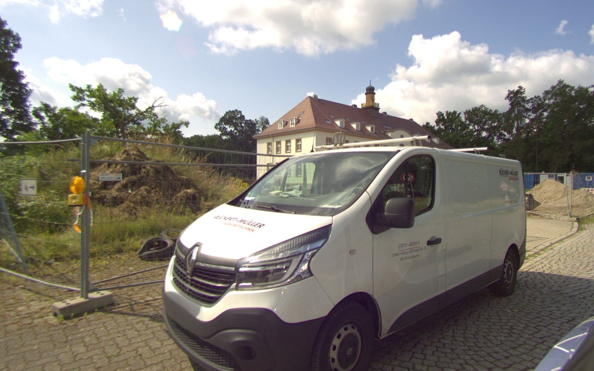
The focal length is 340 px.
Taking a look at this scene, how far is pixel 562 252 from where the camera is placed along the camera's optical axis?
301 inches

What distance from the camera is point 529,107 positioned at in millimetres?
78289

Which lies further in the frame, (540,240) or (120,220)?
(540,240)

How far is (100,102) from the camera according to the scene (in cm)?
5650

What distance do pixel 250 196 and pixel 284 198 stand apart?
1.99 feet

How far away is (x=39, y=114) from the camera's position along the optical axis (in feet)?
141

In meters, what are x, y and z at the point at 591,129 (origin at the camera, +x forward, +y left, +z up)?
(71.27, -62.09, 11.46)

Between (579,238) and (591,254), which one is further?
(579,238)

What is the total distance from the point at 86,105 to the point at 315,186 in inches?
2543

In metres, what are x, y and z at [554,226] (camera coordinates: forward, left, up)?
(12.03, -9.13, -1.41)

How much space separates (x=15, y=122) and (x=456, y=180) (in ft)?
173

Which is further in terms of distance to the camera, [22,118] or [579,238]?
[22,118]

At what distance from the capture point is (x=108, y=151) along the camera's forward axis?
36.2 feet

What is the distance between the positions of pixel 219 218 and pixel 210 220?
0.57 ft

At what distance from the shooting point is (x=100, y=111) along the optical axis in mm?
60135

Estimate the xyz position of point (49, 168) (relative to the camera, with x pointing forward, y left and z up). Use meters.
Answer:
(9.55, 7.06, 0.45)

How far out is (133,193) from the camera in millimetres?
9322

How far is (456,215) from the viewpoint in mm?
3538

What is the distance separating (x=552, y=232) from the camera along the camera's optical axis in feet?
35.1

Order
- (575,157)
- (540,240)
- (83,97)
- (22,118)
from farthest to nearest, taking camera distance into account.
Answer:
(575,157)
(83,97)
(22,118)
(540,240)

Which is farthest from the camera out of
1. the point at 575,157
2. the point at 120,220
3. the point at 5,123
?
the point at 575,157

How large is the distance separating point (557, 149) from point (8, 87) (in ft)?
335

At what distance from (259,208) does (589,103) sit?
3571 inches
